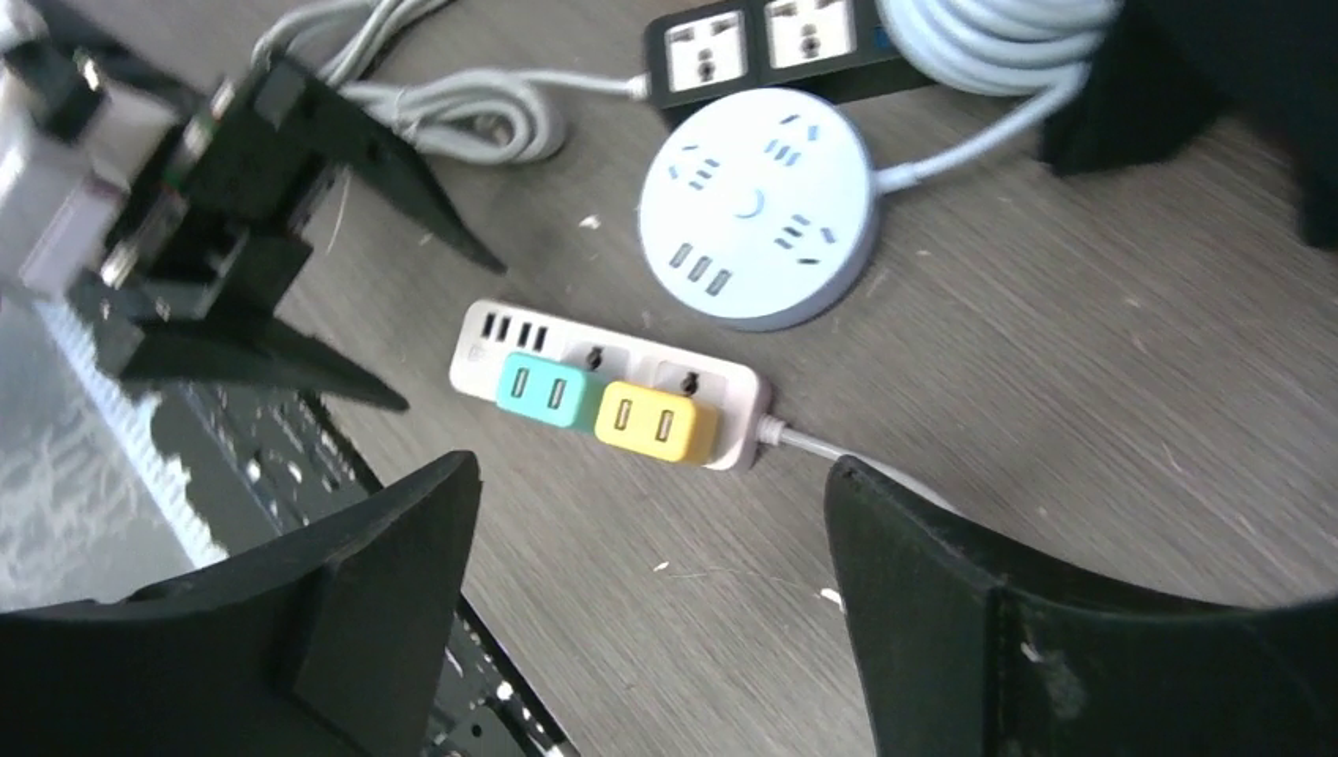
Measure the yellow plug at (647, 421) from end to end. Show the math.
Real size ≈ 4.7 cm
Edges: (600, 409), (715, 438)
Size in the image = √((715 − 600)² + (438 − 409)²) = 119 px
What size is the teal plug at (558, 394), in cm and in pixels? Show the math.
Real size ≈ 4.4 cm
Edges: (500, 377), (598, 406)
Size in the image = √((598 − 500)² + (406 − 377)²) = 102 px
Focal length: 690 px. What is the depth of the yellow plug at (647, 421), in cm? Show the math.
Distance = focal length × real size / size in the image = 690 × 4.7 / 119 = 27.3 cm
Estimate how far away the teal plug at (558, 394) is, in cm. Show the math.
Distance = focal length × real size / size in the image = 690 × 4.4 / 102 = 29.8 cm
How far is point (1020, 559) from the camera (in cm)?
8.7
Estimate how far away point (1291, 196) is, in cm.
27.2
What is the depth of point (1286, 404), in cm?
26.5
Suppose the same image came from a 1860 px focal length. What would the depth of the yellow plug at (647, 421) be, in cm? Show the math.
Distance = focal length × real size / size in the image = 1860 × 4.7 / 119 = 73.5 cm
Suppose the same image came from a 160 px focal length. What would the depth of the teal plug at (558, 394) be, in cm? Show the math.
Distance = focal length × real size / size in the image = 160 × 4.4 / 102 = 6.9 cm
